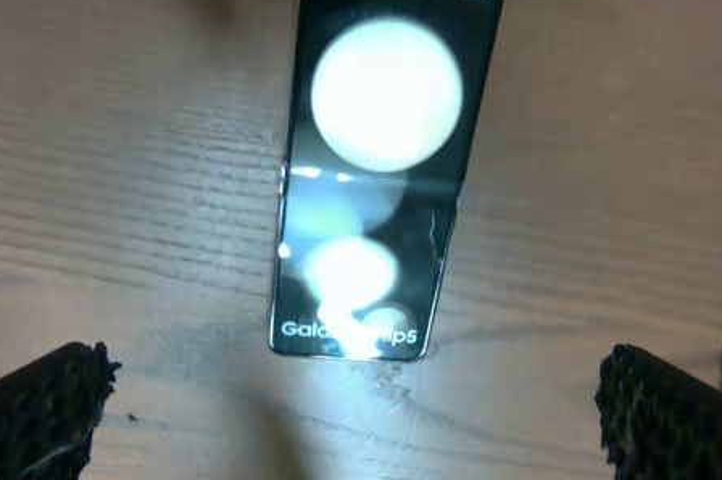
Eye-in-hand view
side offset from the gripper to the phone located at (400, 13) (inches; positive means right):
0.6
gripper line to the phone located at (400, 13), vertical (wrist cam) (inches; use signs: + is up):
1.9
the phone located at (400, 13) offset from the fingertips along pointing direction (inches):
4.7
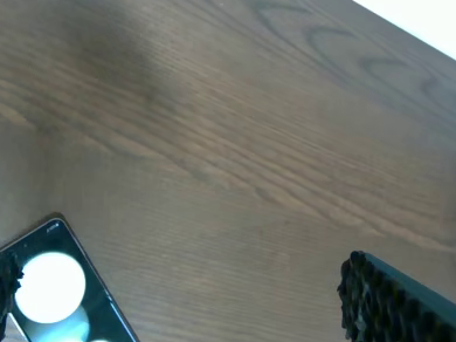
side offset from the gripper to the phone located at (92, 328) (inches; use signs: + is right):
-2.9
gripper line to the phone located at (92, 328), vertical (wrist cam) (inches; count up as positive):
-8.4
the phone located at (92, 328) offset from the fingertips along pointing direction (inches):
5.8
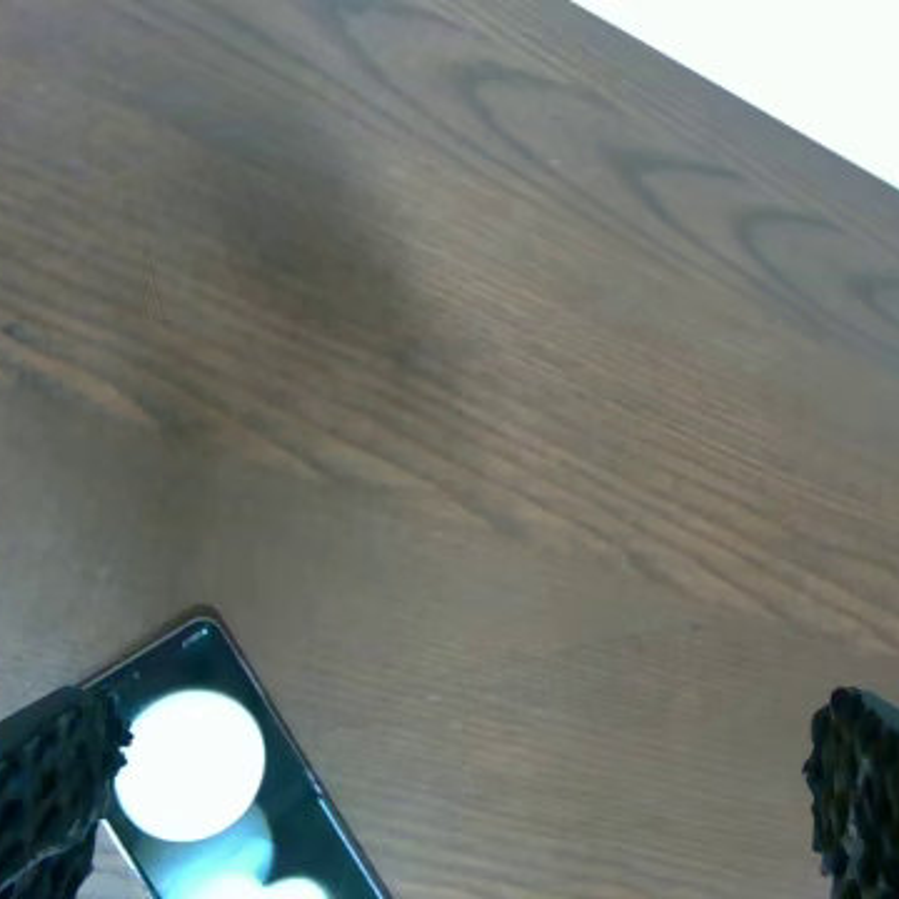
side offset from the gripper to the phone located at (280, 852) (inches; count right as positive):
-2.9
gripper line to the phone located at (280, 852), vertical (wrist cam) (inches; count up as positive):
-8.4
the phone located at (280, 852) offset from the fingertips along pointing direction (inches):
5.8
